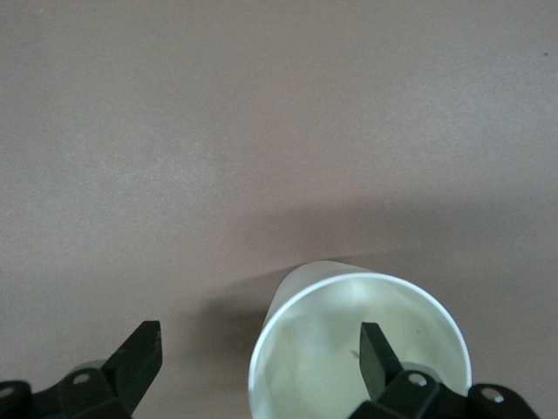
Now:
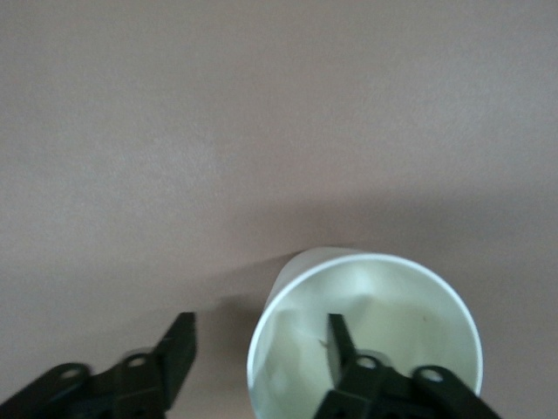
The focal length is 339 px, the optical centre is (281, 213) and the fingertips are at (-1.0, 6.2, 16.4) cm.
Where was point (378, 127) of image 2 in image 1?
[372, 144]
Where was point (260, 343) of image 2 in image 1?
[261, 353]
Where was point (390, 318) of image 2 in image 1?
[387, 329]
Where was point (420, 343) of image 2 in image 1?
[414, 354]
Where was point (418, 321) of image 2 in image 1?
[412, 333]
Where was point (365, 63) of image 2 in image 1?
[359, 83]
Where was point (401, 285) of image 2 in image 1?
[396, 299]
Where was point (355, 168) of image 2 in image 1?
[350, 183]
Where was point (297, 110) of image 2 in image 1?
[294, 129]
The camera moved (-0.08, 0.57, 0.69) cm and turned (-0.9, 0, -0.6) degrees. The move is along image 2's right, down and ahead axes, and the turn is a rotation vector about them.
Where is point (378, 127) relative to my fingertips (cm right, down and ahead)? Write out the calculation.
Match in image 1: (372, 144)
Lens distortion: small, but there's too little parallax to triangulate reliably
Estimated depth ≈ 18.8 cm
Right of the camera = (x - centre x) * depth / focal length = (378 - 281) * 18.8 / 339 = 5.4 cm
Down from the camera = (y - centre y) * depth / focal length = (127 - 213) * 18.8 / 339 = -4.8 cm
Offset = (right, down, depth) - fingertips = (5.4, -4.8, 18.8) - (-1.0, 6.2, 16.4) = (6.4, -11.0, 2.4) cm
If I closed now, would that point be between the fingertips? no
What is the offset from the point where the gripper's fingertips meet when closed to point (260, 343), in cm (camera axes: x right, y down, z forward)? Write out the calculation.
Match in image 1: (261, 353)
Lens distortion: small
Corrected for the turn = (261, 353) rotated by (0.9, 0, 0.6) degrees = (260, 347)
Parallax in y = 347 - 343 = 4 px, too small to triangulate
Estimated depth ≈ 12.5 cm
Right of the camera = (x - centre x) * depth / focal length = (260 - 281) * 12.5 / 339 = -0.8 cm
Down from the camera = (y - centre y) * depth / focal length = (343 - 213) * 12.5 / 339 = 4.8 cm
Offset = (right, down, depth) - fingertips = (-0.8, 4.8, 12.5) - (-1.0, 6.2, 16.4) = (0.2, -1.4, -3.9) cm
If I closed now, would that point be between the fingertips? maybe
